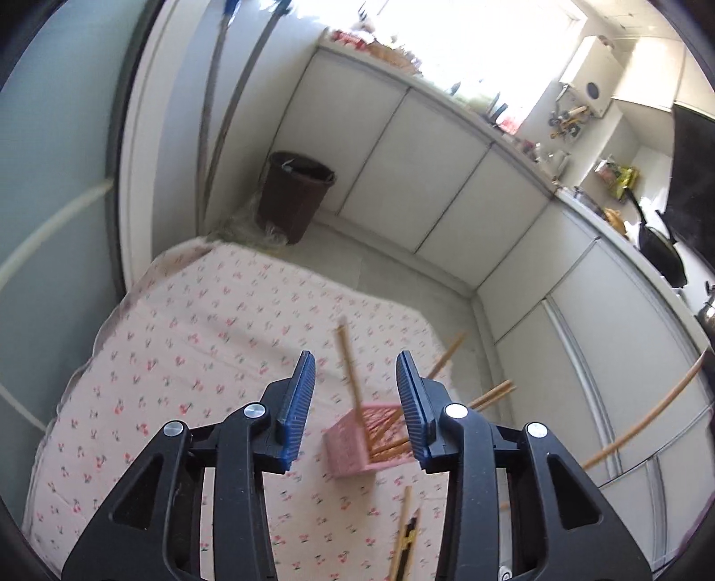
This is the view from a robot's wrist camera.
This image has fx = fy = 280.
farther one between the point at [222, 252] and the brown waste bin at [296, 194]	brown waste bin at [296, 194]
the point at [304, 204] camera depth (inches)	35
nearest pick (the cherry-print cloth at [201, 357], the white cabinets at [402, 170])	cherry-print cloth
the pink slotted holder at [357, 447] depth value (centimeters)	25
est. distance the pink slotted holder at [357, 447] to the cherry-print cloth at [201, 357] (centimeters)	23
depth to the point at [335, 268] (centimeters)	107
